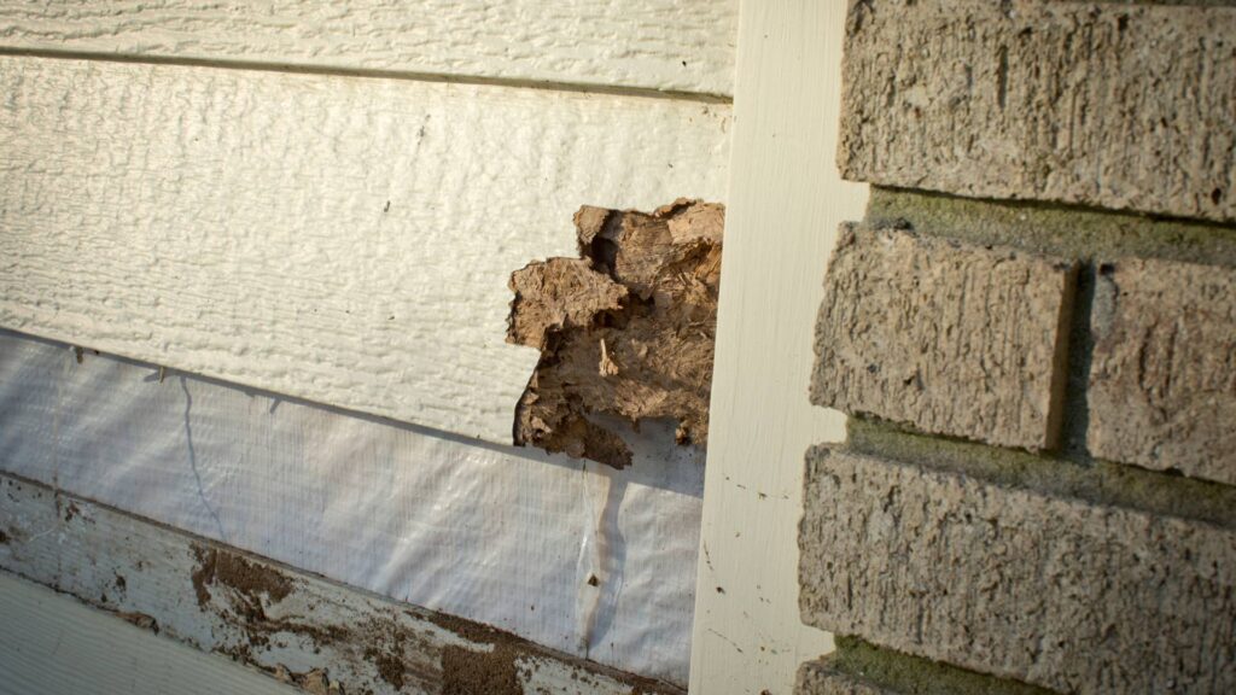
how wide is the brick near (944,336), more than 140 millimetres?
no
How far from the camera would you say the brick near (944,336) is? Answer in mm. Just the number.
575
